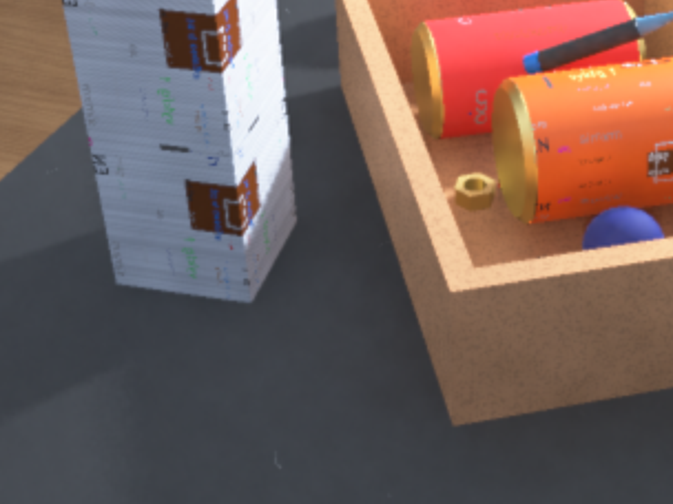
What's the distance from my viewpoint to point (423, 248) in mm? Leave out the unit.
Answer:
618
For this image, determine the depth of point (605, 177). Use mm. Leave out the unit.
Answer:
668
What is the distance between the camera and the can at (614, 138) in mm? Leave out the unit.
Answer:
662
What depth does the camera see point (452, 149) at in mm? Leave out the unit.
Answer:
778
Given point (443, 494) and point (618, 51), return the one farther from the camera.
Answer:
point (618, 51)
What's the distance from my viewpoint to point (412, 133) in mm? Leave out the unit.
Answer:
661
